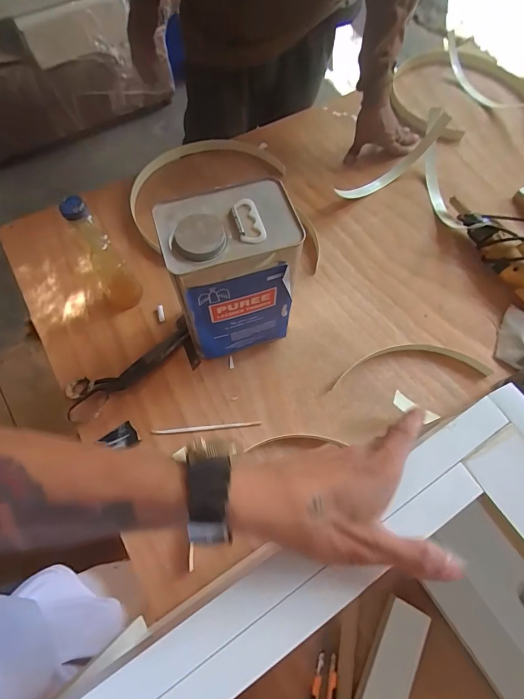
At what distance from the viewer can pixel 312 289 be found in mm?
659

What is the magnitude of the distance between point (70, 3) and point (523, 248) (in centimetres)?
172.8

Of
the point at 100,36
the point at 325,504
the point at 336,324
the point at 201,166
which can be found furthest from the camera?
the point at 100,36

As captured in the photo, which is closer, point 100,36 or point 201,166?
point 201,166

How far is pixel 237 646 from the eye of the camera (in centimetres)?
21.2

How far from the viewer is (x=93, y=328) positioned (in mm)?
620

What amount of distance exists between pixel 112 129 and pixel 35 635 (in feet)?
7.027

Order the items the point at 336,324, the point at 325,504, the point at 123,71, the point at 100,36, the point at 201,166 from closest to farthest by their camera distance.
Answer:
the point at 325,504 → the point at 336,324 → the point at 201,166 → the point at 100,36 → the point at 123,71

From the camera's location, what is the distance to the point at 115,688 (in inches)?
7.99

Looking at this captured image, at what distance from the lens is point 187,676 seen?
206mm

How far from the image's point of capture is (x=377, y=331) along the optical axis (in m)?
0.637

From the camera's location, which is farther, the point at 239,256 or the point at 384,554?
the point at 239,256

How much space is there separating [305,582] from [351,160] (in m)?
0.791

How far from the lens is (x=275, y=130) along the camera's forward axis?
0.771 m

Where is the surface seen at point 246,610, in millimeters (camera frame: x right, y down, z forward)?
(-9, 154, 219)

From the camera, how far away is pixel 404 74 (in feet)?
2.953

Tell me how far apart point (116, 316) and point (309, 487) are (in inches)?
20.40

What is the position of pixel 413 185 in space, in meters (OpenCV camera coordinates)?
(0.303, -0.327, 0.741)

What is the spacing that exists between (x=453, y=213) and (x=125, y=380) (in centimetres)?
67.6

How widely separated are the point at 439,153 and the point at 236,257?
2.118ft

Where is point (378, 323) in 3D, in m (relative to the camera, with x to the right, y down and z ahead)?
(0.203, -0.045, 0.645)

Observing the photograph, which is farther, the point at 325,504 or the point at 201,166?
the point at 201,166

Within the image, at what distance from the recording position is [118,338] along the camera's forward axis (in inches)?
24.32
